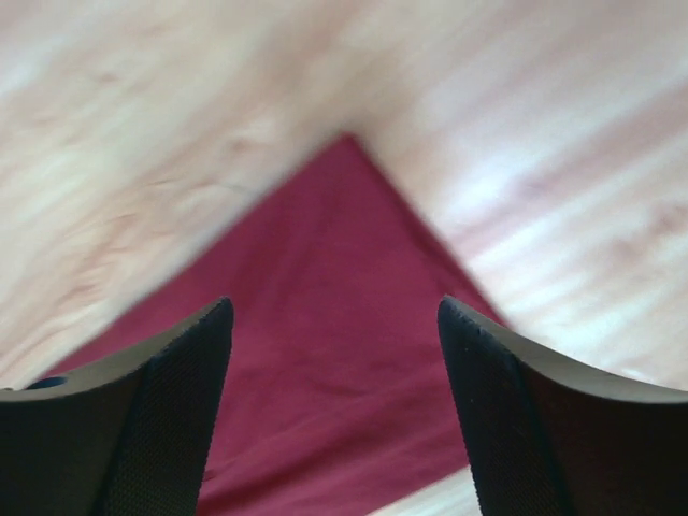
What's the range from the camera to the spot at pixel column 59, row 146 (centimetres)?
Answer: About 23.9 centimetres from the camera.
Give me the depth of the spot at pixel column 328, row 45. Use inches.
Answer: The camera is 8.1 inches from the spot at pixel column 328, row 45.
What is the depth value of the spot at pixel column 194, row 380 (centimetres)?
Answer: About 11.7 centimetres from the camera.
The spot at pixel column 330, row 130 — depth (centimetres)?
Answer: About 21.9 centimetres.
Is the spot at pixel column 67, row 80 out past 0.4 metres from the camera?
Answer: No.
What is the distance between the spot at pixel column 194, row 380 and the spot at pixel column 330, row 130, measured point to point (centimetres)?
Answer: Looks like 14.9 centimetres.
